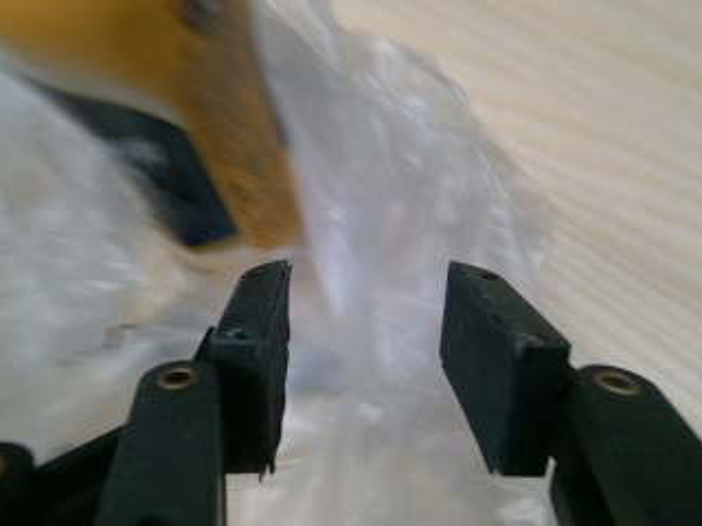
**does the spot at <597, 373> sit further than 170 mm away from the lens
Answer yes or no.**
No

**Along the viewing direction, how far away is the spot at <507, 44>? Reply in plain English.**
Measured from the camera, the spot at <507, 44> is 228 mm away.

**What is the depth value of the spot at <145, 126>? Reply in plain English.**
The camera depth at the spot at <145, 126> is 109 mm.

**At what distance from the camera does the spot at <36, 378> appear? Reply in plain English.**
The distance between the lens and the spot at <36, 378> is 173 mm.

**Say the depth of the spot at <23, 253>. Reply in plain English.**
From the viewpoint of this photo, the spot at <23, 253> is 191 mm away.

